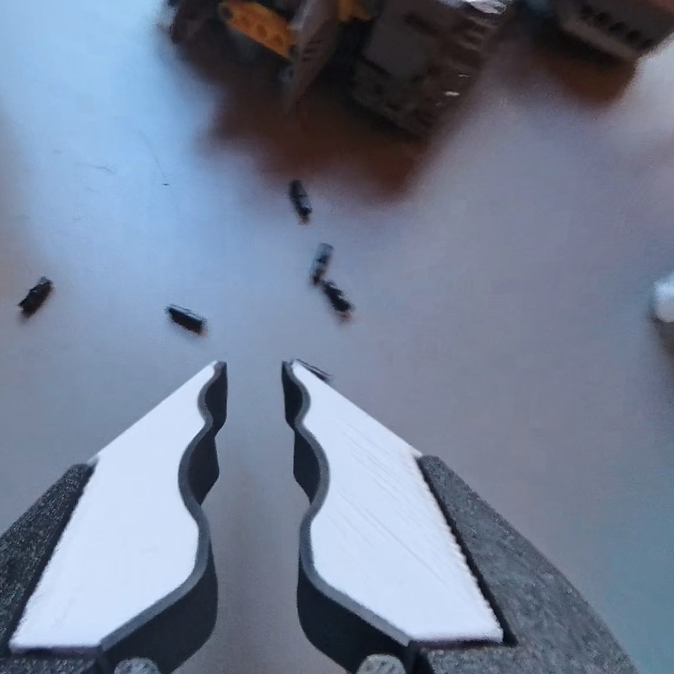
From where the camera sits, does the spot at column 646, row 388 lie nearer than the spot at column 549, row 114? Yes
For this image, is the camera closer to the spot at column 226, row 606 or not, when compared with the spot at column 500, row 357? Yes
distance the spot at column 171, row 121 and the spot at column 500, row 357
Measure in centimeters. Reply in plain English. Estimated: 18.0 centimetres.
